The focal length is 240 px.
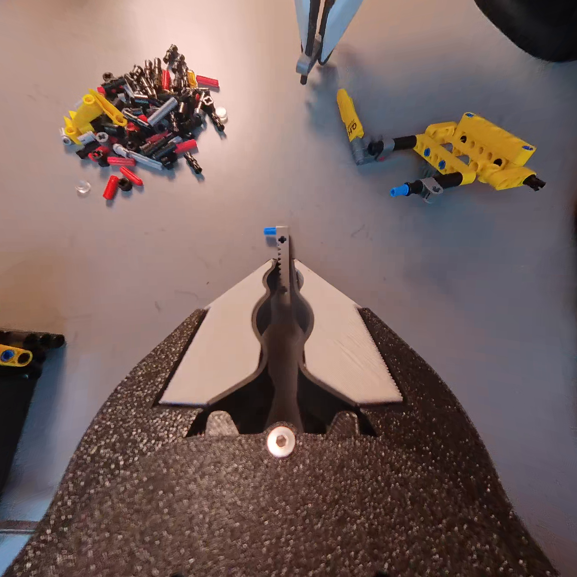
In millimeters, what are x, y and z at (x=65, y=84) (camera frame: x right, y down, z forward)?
(-158, -145, 172)

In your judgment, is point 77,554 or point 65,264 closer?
point 77,554

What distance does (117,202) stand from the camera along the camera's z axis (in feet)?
0.514

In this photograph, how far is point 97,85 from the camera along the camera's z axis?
17.4cm

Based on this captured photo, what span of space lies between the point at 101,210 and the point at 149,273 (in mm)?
54

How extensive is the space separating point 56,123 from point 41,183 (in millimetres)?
46

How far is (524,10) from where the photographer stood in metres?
0.198

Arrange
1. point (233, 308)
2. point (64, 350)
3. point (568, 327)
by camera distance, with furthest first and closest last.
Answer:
point (568, 327) → point (64, 350) → point (233, 308)

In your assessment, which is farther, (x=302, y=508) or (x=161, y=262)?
(x=161, y=262)

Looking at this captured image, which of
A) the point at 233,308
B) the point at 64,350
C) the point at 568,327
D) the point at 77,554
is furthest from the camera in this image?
the point at 568,327

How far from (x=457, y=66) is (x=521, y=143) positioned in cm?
12.1

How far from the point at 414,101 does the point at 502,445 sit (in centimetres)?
24.5

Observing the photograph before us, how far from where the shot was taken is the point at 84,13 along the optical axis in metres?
0.185

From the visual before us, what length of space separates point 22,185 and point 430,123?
11.34 inches

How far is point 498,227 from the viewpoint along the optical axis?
171 millimetres

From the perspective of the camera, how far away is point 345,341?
8.2 centimetres

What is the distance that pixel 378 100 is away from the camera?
188 mm

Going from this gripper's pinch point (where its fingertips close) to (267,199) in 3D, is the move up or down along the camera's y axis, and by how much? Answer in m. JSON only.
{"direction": "up", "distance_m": 0.046}

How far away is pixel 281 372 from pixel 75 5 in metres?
0.314

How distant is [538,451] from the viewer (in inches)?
5.55

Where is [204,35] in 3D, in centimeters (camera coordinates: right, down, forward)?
(-6.6, -19.8, 18.9)

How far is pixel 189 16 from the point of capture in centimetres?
19.2

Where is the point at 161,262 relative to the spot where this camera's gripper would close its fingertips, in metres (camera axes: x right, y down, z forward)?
(-0.079, -0.002, -0.002)

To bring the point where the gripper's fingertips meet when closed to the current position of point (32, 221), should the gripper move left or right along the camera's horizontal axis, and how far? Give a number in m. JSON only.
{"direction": "left", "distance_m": 0.158}

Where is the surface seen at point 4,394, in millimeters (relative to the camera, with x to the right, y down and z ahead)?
(-134, 50, 114)

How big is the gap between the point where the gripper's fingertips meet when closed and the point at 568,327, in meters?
0.188

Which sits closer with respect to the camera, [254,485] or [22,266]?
[254,485]
